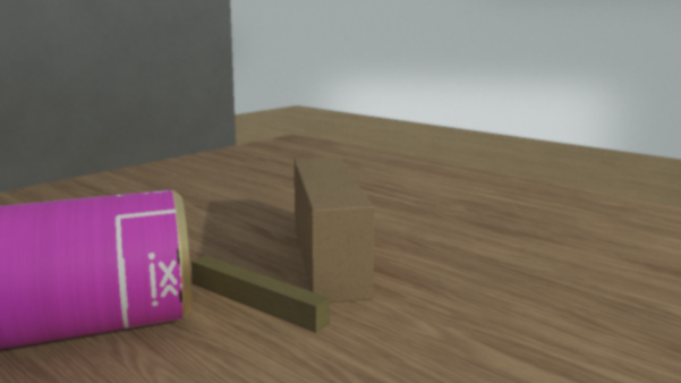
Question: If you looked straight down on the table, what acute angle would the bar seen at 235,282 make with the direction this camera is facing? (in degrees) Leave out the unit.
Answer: 54

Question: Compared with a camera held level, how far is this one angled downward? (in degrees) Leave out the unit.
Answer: 17

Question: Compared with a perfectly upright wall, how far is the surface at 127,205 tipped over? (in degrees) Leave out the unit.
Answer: 74

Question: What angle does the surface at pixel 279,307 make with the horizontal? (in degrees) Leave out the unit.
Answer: 90

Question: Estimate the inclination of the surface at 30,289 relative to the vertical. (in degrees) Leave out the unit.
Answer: 10

